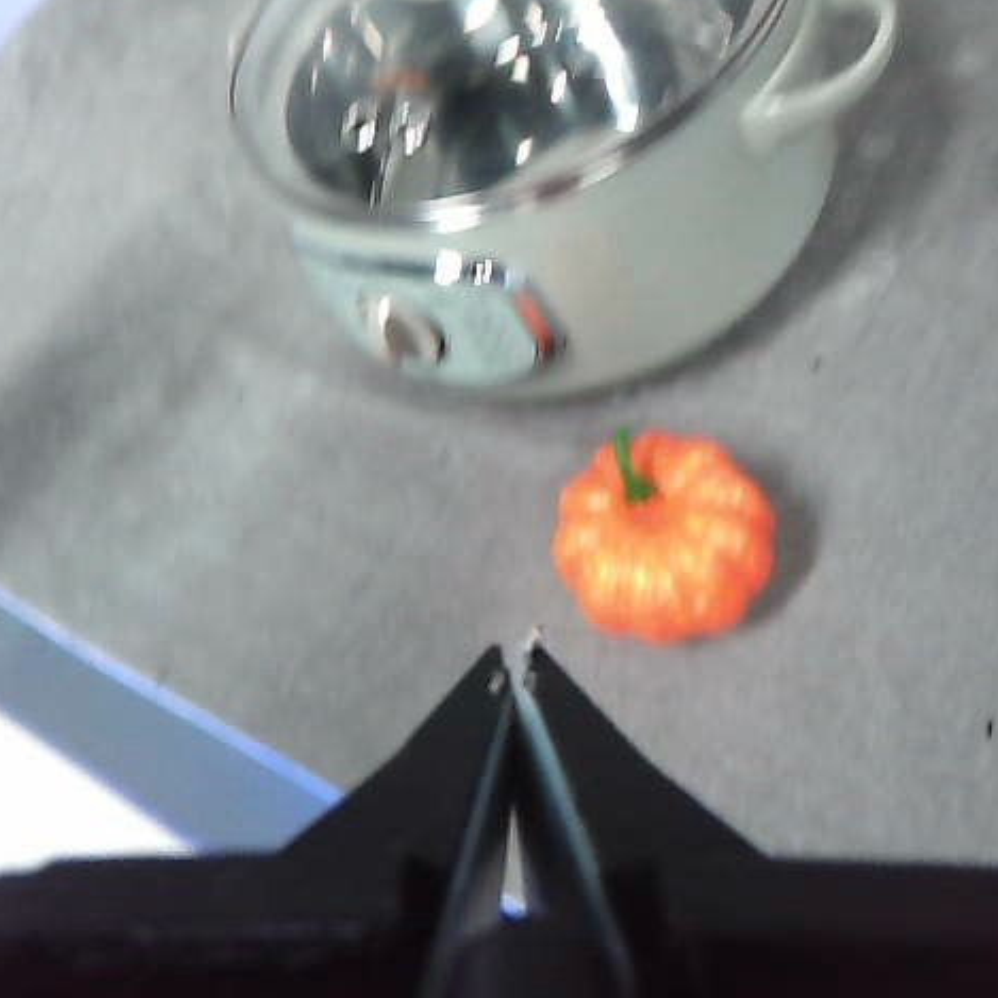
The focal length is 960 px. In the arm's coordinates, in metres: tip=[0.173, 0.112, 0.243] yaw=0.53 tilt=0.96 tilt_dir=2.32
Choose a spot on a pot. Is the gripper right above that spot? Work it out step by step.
Pot: pixel (584, 211)
Where the gripper would land: (712, 916)
Gap right in the picture ≈ -0.007 m
Gap up in the picture ≈ 0.207 m
Picture right, in the arm's axes = (cos(yaw), sin(yaw)) = (cos(0.53), sin(0.53)) = (0.863, 0.506)
Picture up, in the arm's axes = (-sin(yaw), cos(yaw)) = (-0.506, 0.863)
Move = gap right · picture right + gap up · picture up = -0.007 · (0.863, 0.506) + 0.207 · (-0.506, 0.863) = (-0.111, 0.175) m
Goal = tip + move = (0.173, 0.112) + (-0.111, 0.175) = (0.062, 0.287) m
Length of the move = √((-0.111)² + 0.175²) = 0.207 m
Lined up (within 0.02 m)? 0.207 ≥ 0.02, so no
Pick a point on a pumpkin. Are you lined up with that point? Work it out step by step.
Pumpkin: pixel (664, 539)
Where the gripper would land: (712, 916)
Gap right in the picture ≈ 0.002 m
Gap up in the picture ≈ 0.116 m
Picture right, in the arm's axes = (cos(yaw), sin(yaw)) = (cos(0.53), sin(0.53)) = (0.863, 0.506)
Picture up, in the arm's axes = (-sin(yaw), cos(yaw)) = (-0.506, 0.863)
Move = gap right · picture right + gap up · picture up = 0.002 · (0.863, 0.506) + 0.116 · (-0.506, 0.863) = (-0.057, 0.101) m
Goal = tip + move = (0.173, 0.112) + (-0.057, 0.101) = (0.116, 0.213) m
Length of the move = √((-0.057)² + 0.101²) = 0.116 m
Lined up (within 0.02 m)? 0.116 ≥ 0.02, so no
